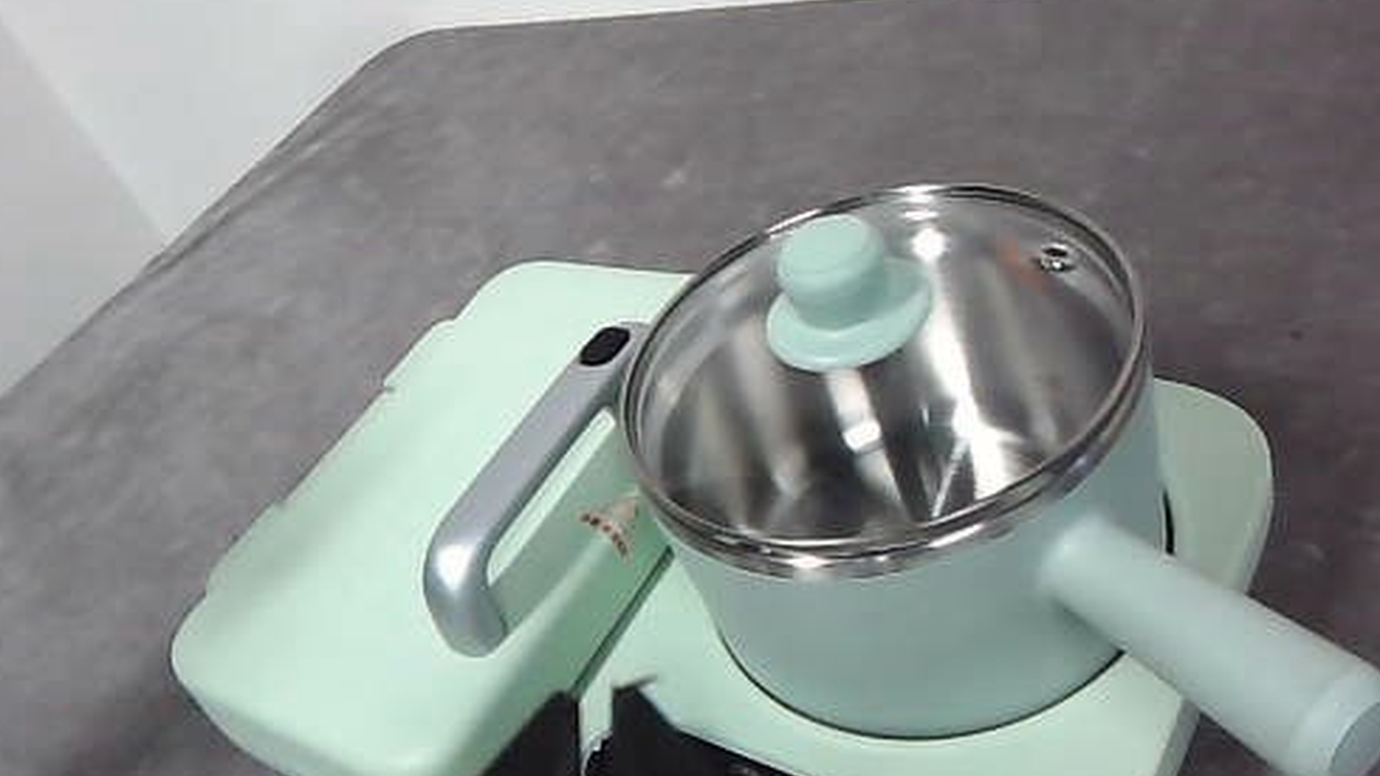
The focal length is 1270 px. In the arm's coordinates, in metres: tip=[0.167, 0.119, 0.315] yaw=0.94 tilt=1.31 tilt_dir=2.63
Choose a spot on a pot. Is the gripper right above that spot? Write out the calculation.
Pot: at (879, 419)
Where the gripper would land: below the picture
Offset right in the picture ≈ 0.027 m
Offset up in the picture ≈ 0.214 m
Picture right, in the arm's axes = (cos(yaw), sin(yaw)) = (cos(0.94), sin(0.94)) = (0.590, 0.808)
Picture up, in the arm's axes = (-sin(yaw), cos(yaw)) = (-0.808, 0.590)
Move = offset right × picture right + offset up × picture up = 0.027 × (0.590, 0.808) + 0.214 × (-0.808, 0.590) = (-0.157, 0.148) m
Goal = tip + move = (0.167, 0.119) + (-0.157, 0.148) = (0.010, 0.267) m
Length of the move = √((-0.157)² + 0.148²) = 0.216 m
Lined up (within 0.02 m)? 0.216 ≥ 0.02, so no
